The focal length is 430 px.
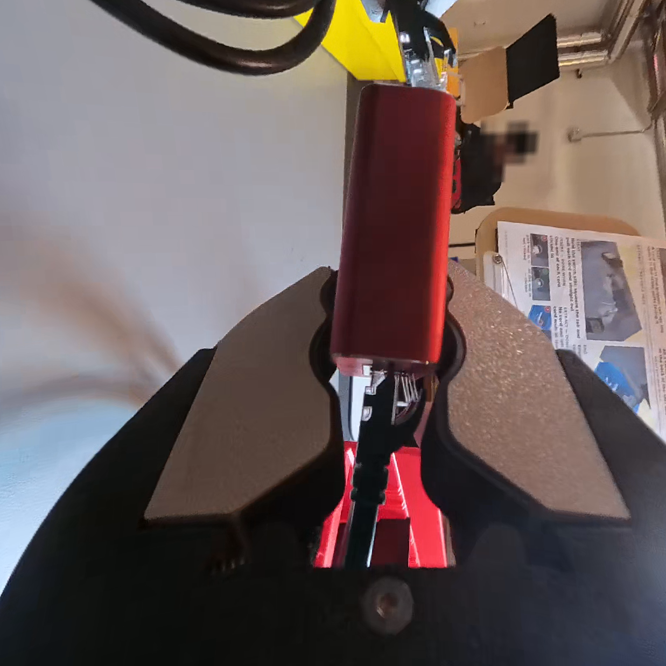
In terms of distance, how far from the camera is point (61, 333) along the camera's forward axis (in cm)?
15.0

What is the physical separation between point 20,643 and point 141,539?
0.047 ft

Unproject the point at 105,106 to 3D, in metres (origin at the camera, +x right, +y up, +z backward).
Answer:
(-0.081, 0.083, -0.163)

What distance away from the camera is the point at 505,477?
6.6cm

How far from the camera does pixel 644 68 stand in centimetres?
423.3

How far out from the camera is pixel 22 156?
0.14 m

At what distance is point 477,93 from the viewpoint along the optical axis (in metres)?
1.93

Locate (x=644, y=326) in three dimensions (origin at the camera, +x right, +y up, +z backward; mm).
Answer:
(389, 9, -493)

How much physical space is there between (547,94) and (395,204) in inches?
224.44

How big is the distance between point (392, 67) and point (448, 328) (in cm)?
43.7

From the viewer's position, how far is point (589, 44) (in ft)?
14.19

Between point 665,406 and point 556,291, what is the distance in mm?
193

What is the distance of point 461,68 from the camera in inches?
79.26

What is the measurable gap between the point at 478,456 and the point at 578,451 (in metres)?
0.02

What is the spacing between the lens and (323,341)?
0.10 metres

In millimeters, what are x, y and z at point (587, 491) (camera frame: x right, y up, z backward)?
(39, -24, -63)

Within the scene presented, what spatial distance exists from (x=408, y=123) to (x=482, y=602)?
0.09 metres

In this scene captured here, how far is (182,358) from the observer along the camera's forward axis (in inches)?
8.17
